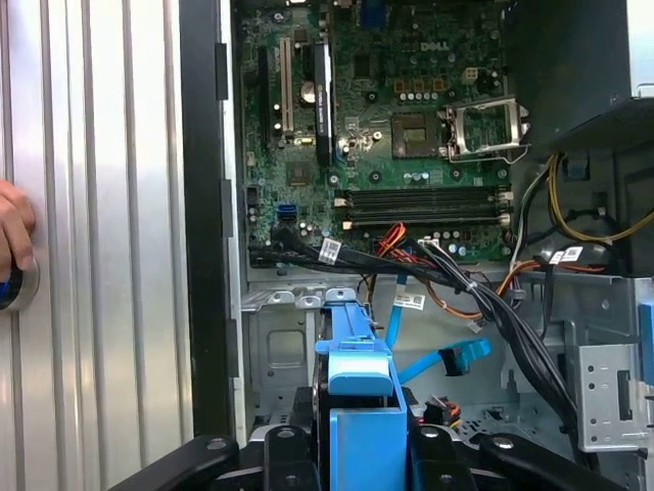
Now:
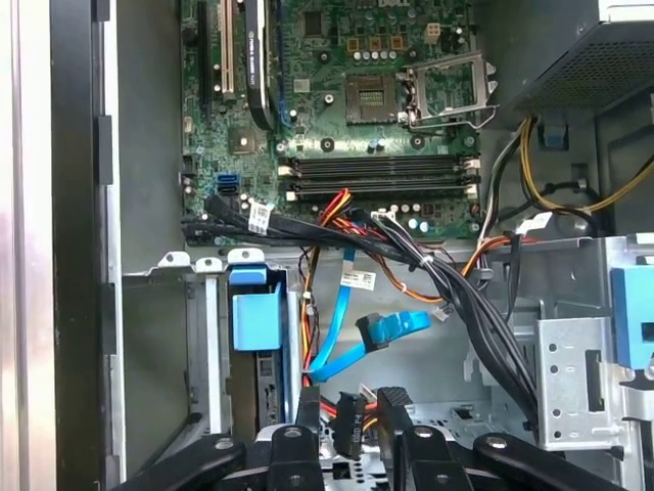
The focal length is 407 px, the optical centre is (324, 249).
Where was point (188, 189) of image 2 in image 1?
[252, 218]
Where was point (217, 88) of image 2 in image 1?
[277, 126]
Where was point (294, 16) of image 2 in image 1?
[345, 59]
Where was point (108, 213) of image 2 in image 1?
[230, 261]
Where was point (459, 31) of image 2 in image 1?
[494, 74]
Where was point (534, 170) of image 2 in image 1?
[561, 201]
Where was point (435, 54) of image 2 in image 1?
[472, 94]
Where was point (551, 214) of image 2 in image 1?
[582, 248]
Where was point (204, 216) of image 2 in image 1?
[268, 242]
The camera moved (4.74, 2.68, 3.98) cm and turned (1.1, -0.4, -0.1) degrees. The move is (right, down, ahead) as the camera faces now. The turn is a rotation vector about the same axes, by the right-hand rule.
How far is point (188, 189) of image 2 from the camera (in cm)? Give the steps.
Match in image 1: (252, 218)
Lens distortion: small
Without the rotation = (252, 218) rotated by (-1.1, 0.4, 0.1) degrees = (255, 226)
Shift in x = 255 − 188 = 67 px
Pixels from centre = 255 − 324 = -69 px
Depth = (focal length × move right − pixels from centre × move ahead) ÷ shift = (407 × 4.74 − (-69) × 3.98) ÷ 67 = (1929.18 − (-274.62)) ÷ 67 = 2203.8 ÷ 67 = 32.9 cm
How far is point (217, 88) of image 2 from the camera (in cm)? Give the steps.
Match in image 1: (277, 126)
Lens distortion: small
Without the rotation = (277, 126) rotated by (-1.1, 0.4, 0.1) degrees = (280, 134)
Shift in x = 280 − 217 = 63 px
Pixels from centre = 280 − 324 = -44 px
Depth = (focal length × move right − pixels from centre × move ahead) ÷ shift = (407 × 4.74 − (-44) × 3.98) ÷ 63 = (1929.18 − (-175.12)) ÷ 63 = 2104.3 ÷ 63 = 33.4 cm
